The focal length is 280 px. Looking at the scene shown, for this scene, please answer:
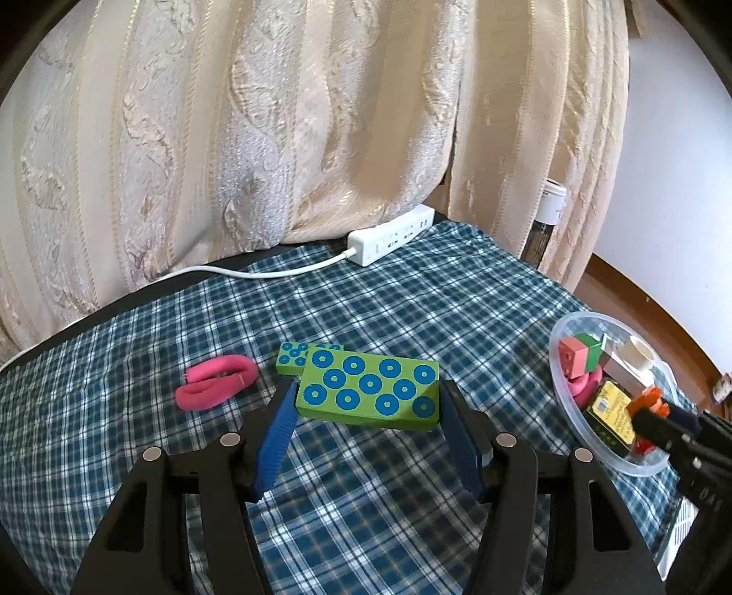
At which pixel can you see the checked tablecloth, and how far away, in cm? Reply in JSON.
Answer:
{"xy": [412, 311], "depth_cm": 31.9}

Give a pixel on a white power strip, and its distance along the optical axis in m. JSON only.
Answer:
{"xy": [389, 236], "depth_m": 0.398}

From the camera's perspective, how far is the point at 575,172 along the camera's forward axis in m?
0.611

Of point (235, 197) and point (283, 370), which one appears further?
point (235, 197)

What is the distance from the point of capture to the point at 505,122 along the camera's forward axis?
0.412m

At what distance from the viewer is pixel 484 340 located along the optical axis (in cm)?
28.8

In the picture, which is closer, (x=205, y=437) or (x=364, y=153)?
(x=205, y=437)

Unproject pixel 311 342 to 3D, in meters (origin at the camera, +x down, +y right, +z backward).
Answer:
(0.032, -0.056, -0.280)

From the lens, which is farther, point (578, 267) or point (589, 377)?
point (578, 267)

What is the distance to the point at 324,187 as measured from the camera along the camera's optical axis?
401 millimetres

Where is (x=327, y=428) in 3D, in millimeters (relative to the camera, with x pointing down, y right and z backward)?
(95, -32, -212)

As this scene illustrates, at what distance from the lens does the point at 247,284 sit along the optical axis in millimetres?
348

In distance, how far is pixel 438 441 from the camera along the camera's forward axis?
0.669 feet

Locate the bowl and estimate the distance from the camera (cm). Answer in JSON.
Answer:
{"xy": [561, 398], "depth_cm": 19.6}

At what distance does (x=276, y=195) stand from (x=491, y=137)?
44.1 cm

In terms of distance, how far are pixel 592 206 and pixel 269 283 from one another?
55.72 inches

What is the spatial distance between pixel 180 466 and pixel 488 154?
63.3 centimetres

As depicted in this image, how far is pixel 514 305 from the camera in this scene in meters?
0.336

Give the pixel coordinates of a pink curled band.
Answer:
(215, 382)

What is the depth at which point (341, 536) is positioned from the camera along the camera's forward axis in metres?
0.146

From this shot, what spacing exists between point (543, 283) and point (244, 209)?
44.4cm
